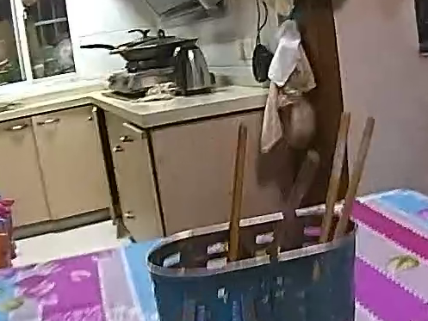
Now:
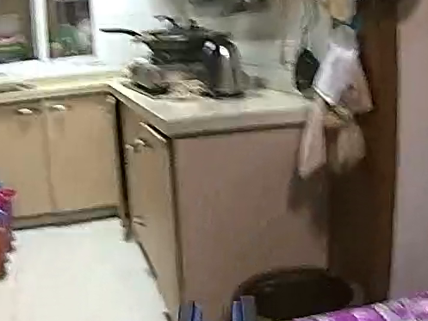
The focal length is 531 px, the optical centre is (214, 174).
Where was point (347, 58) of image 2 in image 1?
[292, 47]
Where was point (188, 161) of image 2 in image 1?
[165, 149]
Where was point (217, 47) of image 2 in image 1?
[185, 51]
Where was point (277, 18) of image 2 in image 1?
[235, 21]
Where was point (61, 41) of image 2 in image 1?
[43, 62]
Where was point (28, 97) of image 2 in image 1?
[18, 115]
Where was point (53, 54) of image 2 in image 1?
[37, 75]
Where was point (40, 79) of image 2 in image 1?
[27, 98]
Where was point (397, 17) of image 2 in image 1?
[332, 7]
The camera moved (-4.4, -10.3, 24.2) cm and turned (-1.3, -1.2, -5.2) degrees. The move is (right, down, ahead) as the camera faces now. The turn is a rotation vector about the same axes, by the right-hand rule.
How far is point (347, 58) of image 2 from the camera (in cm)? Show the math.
Same point in image 1: (292, 47)
Lens distortion: too large to triangulate
Depth: about 141.1 cm
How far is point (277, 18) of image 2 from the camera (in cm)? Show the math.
Same point in image 1: (235, 21)
Lens distortion: too large to triangulate
Depth: about 202.5 cm
